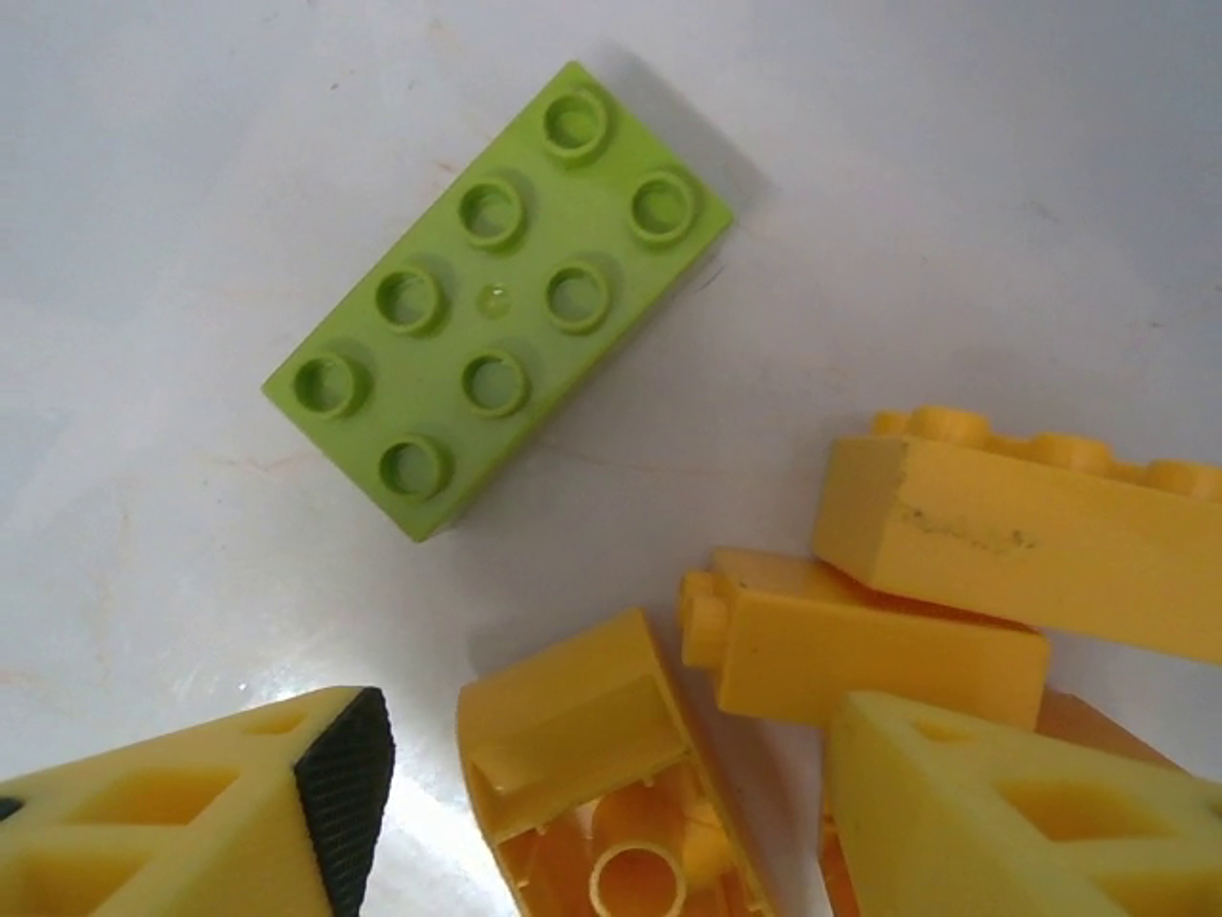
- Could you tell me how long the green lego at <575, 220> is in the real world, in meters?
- about 0.062 m
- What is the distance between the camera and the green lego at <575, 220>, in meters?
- about 0.102 m
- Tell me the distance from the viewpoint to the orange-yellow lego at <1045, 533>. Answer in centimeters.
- about 9.0 cm
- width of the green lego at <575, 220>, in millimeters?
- about 31 mm
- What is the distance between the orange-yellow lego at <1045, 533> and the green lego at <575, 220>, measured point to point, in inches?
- about 2.8 in
